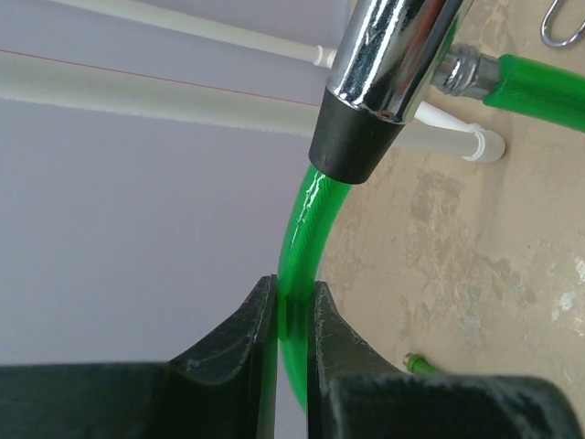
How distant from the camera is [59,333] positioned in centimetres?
62.8

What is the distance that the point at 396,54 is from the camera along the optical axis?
0.245 feet

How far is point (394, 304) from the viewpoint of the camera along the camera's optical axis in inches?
23.31

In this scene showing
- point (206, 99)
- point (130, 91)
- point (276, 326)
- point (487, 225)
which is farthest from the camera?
point (487, 225)

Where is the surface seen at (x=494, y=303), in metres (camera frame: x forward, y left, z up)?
(0.440, -0.235, -0.097)

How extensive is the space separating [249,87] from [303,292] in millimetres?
596

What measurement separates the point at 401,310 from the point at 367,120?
21.29 inches

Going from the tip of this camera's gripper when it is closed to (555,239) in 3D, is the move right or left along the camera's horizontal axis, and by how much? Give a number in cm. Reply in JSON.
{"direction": "right", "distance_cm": 26.4}

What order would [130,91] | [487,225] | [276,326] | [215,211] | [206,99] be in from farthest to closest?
[215,211] > [487,225] > [206,99] > [130,91] > [276,326]

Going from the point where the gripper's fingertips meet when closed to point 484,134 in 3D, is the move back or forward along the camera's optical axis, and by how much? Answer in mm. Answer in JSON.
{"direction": "forward", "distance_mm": 254}

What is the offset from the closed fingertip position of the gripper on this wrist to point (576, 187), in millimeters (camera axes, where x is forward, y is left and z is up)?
(212, -273, 56)

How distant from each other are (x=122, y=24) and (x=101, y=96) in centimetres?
40.1

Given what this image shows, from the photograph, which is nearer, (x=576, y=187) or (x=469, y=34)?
(x=576, y=187)

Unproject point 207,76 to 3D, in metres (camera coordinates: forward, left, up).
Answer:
(0.626, 0.132, 0.225)

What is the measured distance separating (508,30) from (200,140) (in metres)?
0.460

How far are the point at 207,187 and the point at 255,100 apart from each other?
41.4cm

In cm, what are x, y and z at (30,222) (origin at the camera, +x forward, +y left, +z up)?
(57.7, 37.2, -0.5)

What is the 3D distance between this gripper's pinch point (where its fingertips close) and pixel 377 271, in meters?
0.501

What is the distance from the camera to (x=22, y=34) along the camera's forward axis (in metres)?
0.516

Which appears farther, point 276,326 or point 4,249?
point 4,249

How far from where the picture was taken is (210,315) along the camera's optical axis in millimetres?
734

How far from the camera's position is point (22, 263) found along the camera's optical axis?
1.919 ft

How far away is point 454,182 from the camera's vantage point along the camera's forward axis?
19.19 inches

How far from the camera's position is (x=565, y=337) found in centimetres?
37.1

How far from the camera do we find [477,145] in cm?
39.9

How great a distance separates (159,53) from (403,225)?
1.442 feet

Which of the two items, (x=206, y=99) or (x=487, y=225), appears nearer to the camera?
(x=206, y=99)
